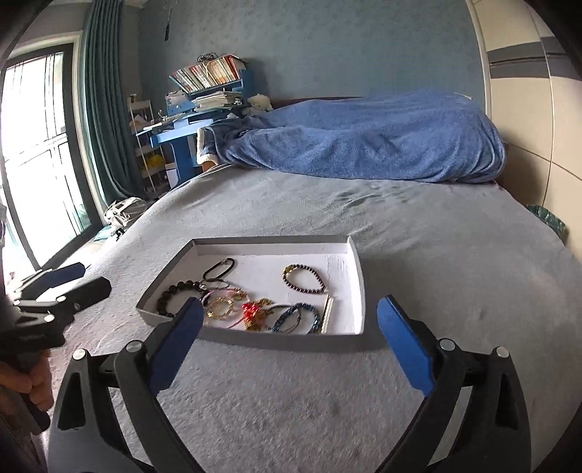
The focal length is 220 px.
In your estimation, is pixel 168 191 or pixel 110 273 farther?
pixel 168 191

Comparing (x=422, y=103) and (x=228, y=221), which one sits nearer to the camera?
(x=228, y=221)

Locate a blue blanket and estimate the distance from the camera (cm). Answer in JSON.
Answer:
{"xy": [364, 142], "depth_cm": 77.0}

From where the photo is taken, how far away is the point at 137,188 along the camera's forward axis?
5.564ft

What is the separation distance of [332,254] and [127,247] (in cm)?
47.1

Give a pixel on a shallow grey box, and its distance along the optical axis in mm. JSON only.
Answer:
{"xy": [358, 277], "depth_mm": 267}

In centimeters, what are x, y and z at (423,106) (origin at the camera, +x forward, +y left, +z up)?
(74.1, -60.6, 59.5)

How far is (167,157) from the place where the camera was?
1855mm

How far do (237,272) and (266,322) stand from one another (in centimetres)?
12.0

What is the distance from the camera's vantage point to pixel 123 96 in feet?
4.226

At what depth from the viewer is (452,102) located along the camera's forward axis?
2.145 ft

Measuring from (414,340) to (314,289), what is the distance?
0.228 metres

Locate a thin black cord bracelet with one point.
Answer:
(218, 269)

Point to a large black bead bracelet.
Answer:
(173, 291)

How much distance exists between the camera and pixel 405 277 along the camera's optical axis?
0.303 meters

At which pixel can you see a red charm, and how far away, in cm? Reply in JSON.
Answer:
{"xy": [251, 309], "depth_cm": 26.3}

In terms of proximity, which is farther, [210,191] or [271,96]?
[271,96]

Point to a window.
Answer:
[36,145]

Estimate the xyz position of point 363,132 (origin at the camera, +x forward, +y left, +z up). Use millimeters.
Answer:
(785, -299, 422)

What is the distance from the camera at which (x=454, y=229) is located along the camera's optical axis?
395 mm

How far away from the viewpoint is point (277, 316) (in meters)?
0.268

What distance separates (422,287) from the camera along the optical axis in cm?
27.7

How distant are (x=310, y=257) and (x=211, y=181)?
593mm
